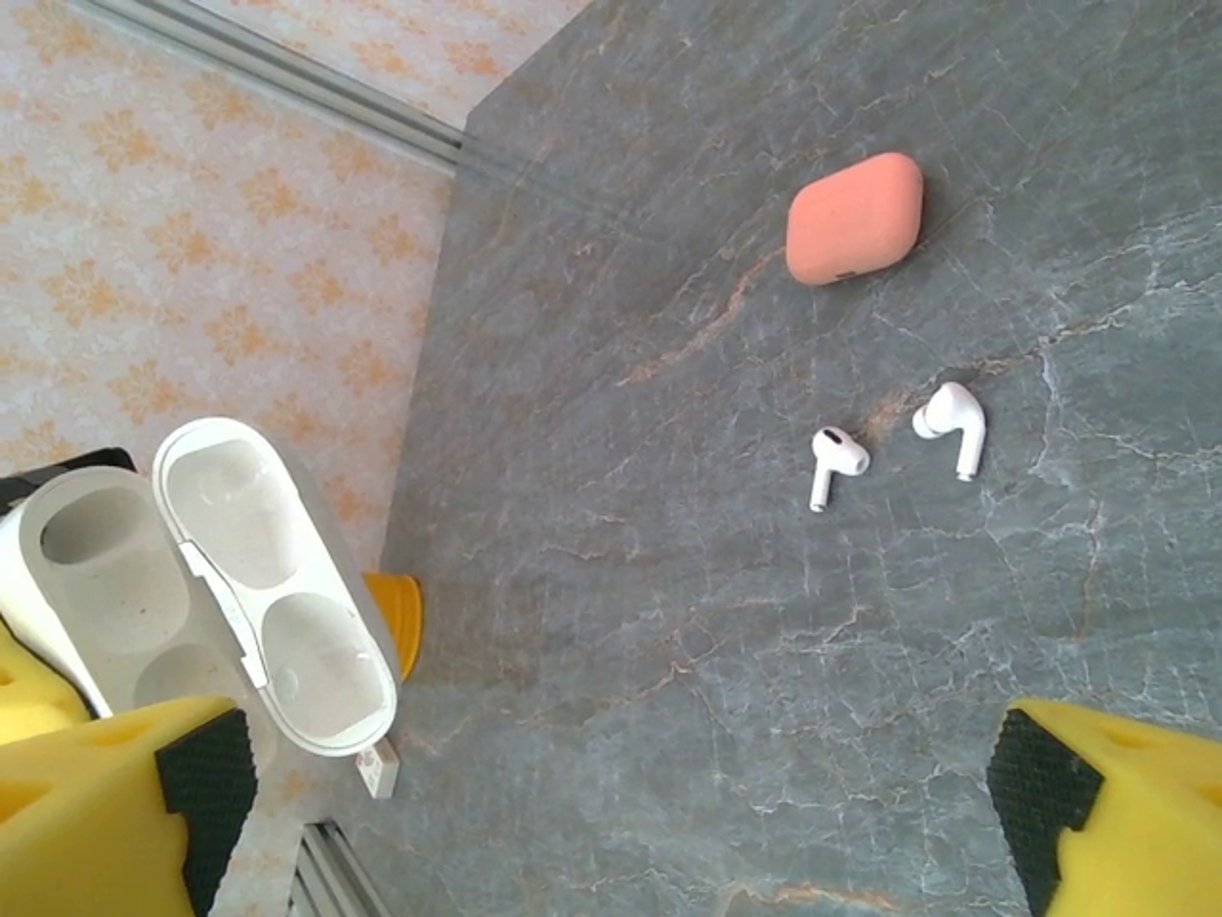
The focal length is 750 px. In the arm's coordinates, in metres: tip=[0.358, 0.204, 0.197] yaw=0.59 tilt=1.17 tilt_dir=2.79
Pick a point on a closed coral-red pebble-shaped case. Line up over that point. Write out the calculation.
Closed coral-red pebble-shaped case: at (856, 216)
Where the gripper would land: (1187, 742)
Offset right in the picture ≈ -0.055 m
Offset up in the picture ≈ 0.191 m
Picture right, in the arm's axes = (cos(yaw), sin(yaw)) = (cos(0.59), sin(0.59)) = (0.831, 0.556)
Picture up, in the arm's axes = (-sin(yaw), cos(yaw)) = (-0.556, 0.831)
Move = offset right × picture right + offset up × picture up = -0.055 × (0.831, 0.556) + 0.191 × (-0.556, 0.831) = (-0.152, 0.128) m
Target = tip + move = (0.358, 0.204) + (-0.152, 0.128) = (0.206, 0.332) m
Length of the move = √((-0.152)² + 0.128²) = 0.199 m
Lined up to begin with (within 0.02 m)? 0.199 ≥ 0.02, so no
